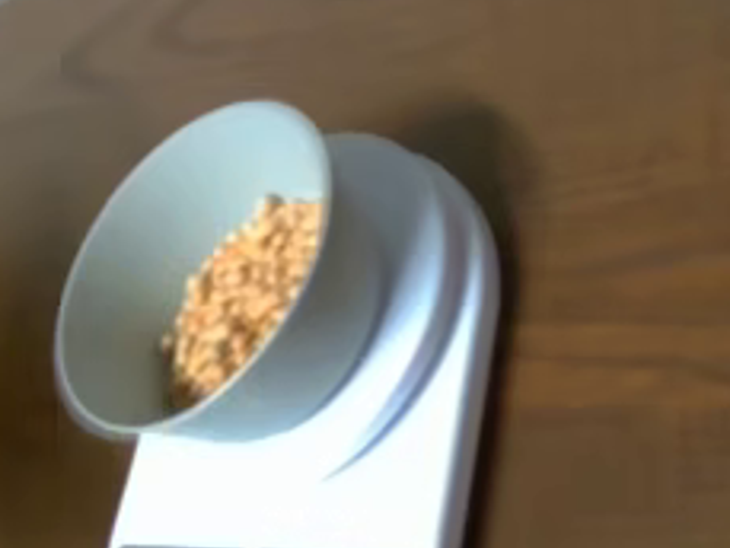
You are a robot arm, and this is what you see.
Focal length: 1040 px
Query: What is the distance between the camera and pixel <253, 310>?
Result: 37 cm
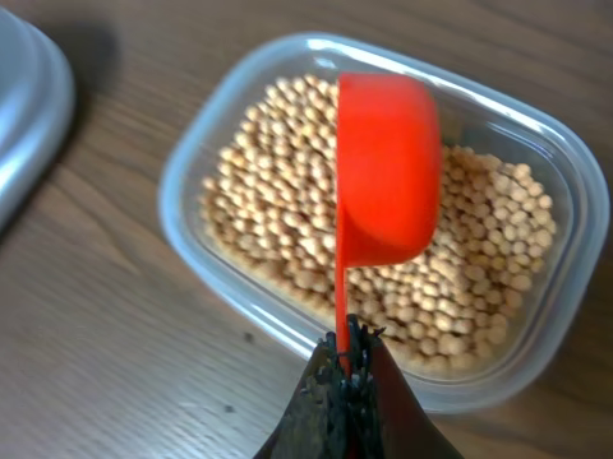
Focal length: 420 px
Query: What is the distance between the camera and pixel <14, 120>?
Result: 26 cm
